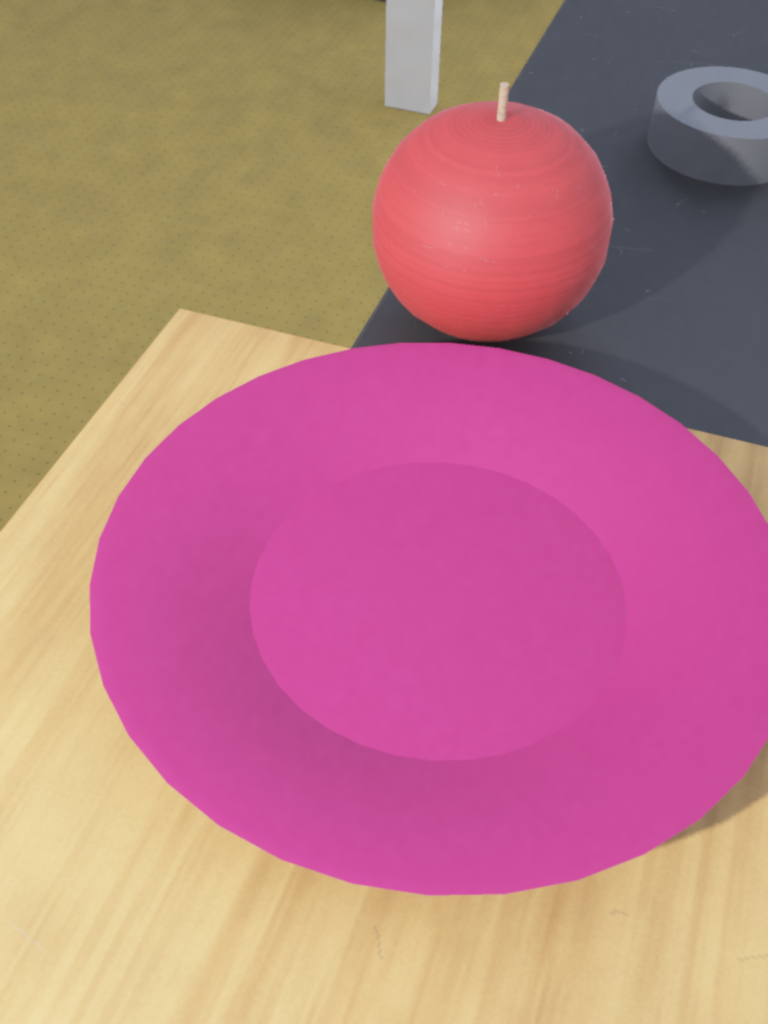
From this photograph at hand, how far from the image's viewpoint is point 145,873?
0.221 m

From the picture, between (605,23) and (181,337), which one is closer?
(181,337)

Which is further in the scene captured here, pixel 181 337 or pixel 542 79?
pixel 542 79

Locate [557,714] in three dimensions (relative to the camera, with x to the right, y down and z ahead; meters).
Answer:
(0.039, 0.046, 0.243)

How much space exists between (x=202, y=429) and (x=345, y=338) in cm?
112.9

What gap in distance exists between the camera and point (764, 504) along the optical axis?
29.4cm

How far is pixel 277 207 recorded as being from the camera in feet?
5.277

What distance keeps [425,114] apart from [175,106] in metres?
0.423

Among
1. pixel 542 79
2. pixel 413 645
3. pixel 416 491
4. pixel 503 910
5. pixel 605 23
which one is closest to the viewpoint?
pixel 503 910

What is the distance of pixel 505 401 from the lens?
0.303m

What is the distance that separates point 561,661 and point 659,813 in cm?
4.8

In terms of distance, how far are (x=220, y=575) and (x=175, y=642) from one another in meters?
0.025

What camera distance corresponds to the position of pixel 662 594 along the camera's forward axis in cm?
26.2

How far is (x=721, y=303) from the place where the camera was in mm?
358

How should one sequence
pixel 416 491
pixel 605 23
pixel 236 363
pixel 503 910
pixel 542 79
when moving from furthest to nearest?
pixel 605 23 → pixel 542 79 → pixel 236 363 → pixel 416 491 → pixel 503 910

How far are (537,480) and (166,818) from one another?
13.1cm

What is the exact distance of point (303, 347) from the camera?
0.338 m

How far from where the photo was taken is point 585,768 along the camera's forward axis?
0.745ft

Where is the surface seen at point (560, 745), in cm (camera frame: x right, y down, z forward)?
(3.9, 5.1, 23.6)

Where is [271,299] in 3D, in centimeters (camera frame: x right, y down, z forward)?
(-15.2, -28.7, 145.2)

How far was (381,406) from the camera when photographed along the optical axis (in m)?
0.302

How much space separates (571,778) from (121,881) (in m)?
0.095

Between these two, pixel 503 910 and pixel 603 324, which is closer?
pixel 503 910
